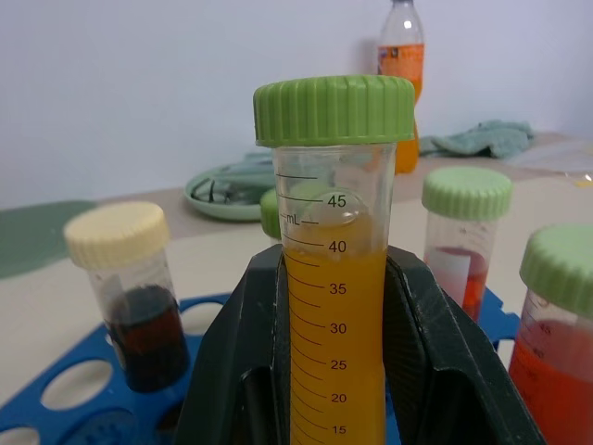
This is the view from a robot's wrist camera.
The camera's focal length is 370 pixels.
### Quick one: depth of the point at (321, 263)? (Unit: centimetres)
It's about 8.0 cm away.

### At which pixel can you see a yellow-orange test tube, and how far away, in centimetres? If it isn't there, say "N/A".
(333, 307), 8.2 cm

